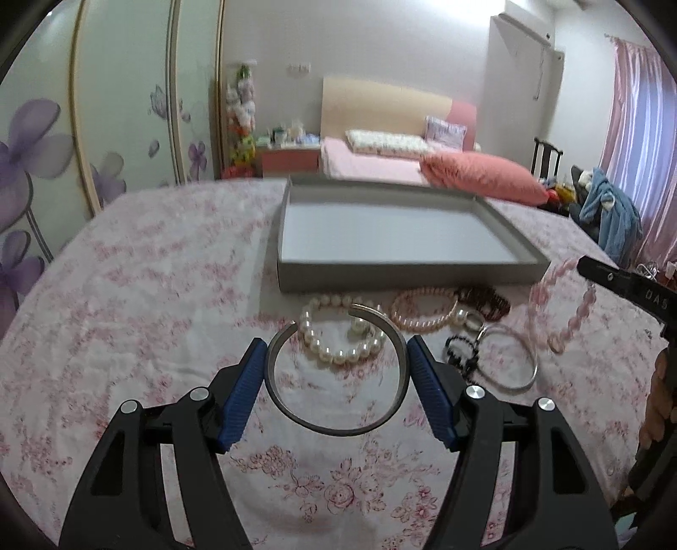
- Which lies at a shorter distance from the camera: point <448, 140> or the pink floral cloth at <127, 296>?
a) point <448, 140>
b) the pink floral cloth at <127, 296>
- b) the pink floral cloth at <127, 296>
- How far from the camera would you say the empty grey tray at <402, 279> is?
a) 41.5 cm
b) 22.6 cm
c) 76.2 cm
d) 12.3 cm
- b) 22.6 cm
- Find the distance between point <511, 378> and the camera.
a) 26.8 cm
b) 16.7 cm
c) 43.3 cm
d) 69.7 cm
- b) 16.7 cm
- Please tell me whether the coral pillow at <482, 177> or point <484, 209> is farther from the camera.
a) point <484, 209>
b) the coral pillow at <482, 177>
- b) the coral pillow at <482, 177>
